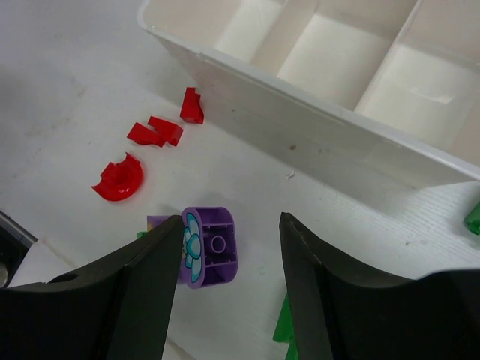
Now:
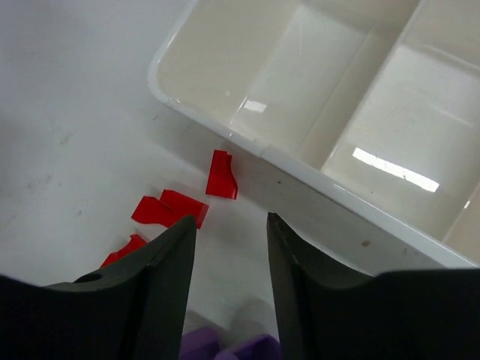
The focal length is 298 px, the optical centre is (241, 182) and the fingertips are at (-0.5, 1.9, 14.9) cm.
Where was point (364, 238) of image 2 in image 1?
[292, 143]
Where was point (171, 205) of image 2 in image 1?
[156, 127]
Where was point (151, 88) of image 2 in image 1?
[138, 20]
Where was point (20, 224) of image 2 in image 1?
[45, 155]
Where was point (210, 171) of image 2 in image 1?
[183, 102]
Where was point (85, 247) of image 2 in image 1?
[92, 165]
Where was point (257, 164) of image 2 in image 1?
[218, 99]
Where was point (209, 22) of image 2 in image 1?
out of view
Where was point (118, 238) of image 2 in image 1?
[117, 157]
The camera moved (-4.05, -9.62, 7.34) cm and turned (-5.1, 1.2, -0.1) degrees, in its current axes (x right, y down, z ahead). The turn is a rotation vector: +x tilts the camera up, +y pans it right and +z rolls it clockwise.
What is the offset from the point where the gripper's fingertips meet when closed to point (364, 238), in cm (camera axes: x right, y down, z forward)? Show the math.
Same point in image 1: (292, 143)
Lens distortion: small
Corrected for the turn = (292, 143) rotated by (5.1, -1.2, 0.1) degrees = (286, 116)
Parallax in y = 116 - 238 = -122 px
Pixels from centre = 116 - 182 = -66 px
Depth = (focal length · move down - pixels from centre · move ahead) / parallax = (298 · (-9.62) - (-66) · 7.34) / (-122) = (-2866.76 - (-484.44)) / (-122) = -2382.32 / (-122) = 19.5 cm
Right of the camera = (x - centre x) · depth / focal length = (364 - 241) · 19.5 / 298 = 8.0 cm
Down from the camera = (y - centre y) · depth / focal length = (238 - 182) · 19.5 / 298 = 3.7 cm
Offset = (right, down, depth) - fingertips = (8.0, 3.7, 19.5) - (-0.5, 1.9, 14.9) = (8.5, 1.8, 4.6) cm
Would the fingertips close on that exact spot? no
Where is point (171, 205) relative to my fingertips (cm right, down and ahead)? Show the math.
Same point in image 1: (156, 127)
Lens distortion: small
Corrected for the turn = (156, 127) rotated by (5.1, -1.2, 0.1) degrees = (147, 98)
Parallax in y = 98 - 205 = -107 px
Pixels from centre = 98 - 182 = -84 px
Depth = (focal length · move down - pixels from centre · move ahead) / parallax = (298 · (-9.62) - (-84) · 7.34) / (-107) = (-2866.76 - (-616.56)) / (-107) = -2250.2 / (-107) = 21.0 cm
Right of the camera = (x - centre x) · depth / focal length = (171 - 241) · 21.0 / 298 = -4.9 cm
Down from the camera = (y - centre y) · depth / focal length = (205 - 182) · 21.0 / 298 = 1.6 cm
Offset = (right, down, depth) - fingertips = (-4.9, 1.6, 21.0) - (-0.5, 1.9, 14.9) = (-4.4, -0.3, 6.1) cm
Would the fingertips close on that exact spot? no
